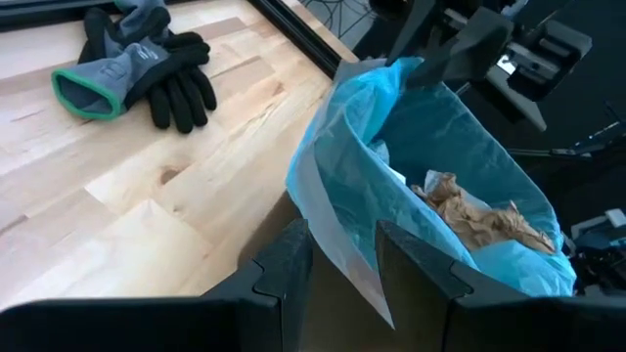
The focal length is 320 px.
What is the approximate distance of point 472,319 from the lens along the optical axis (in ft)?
0.172

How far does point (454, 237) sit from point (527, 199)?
19.8cm

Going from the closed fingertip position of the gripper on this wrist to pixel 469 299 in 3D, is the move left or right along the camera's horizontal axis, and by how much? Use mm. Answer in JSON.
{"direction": "right", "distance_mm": 18}

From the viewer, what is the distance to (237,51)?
54.2 centimetres

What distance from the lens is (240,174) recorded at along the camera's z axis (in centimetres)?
40.9

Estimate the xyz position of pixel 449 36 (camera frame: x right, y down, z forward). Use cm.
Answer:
(11.2, -12.0, 26.4)

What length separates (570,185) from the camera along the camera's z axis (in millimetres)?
568

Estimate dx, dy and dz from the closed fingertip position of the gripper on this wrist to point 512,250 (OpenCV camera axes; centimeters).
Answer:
(14.2, 3.6, 13.4)

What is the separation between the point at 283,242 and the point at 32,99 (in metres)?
0.367

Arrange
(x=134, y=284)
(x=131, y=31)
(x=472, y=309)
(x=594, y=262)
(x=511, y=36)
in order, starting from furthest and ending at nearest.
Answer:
(x=594, y=262), (x=131, y=31), (x=134, y=284), (x=511, y=36), (x=472, y=309)

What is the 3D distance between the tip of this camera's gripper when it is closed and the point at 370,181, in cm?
7.0

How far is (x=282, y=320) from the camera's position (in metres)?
0.061

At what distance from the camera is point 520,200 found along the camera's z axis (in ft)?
1.032

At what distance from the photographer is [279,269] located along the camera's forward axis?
0.226ft

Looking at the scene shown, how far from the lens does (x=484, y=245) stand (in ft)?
0.916

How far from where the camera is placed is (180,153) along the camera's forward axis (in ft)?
1.230

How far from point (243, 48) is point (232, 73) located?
8.3cm

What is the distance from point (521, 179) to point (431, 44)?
16.2 centimetres

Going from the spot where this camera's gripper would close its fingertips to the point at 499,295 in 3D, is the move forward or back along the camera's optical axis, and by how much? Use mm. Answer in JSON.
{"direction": "back", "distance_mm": 52}

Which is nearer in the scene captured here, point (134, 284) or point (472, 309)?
point (472, 309)

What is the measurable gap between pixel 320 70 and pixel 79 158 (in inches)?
19.09

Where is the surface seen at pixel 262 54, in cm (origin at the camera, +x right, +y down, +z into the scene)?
(-9.7, -23.1, 58.1)

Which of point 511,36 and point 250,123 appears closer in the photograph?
point 511,36

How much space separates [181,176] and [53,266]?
0.467ft

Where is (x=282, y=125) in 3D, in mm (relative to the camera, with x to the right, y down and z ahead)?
(-53, -87, 508)

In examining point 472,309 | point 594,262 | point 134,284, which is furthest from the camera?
point 594,262

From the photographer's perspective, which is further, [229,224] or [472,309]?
[229,224]
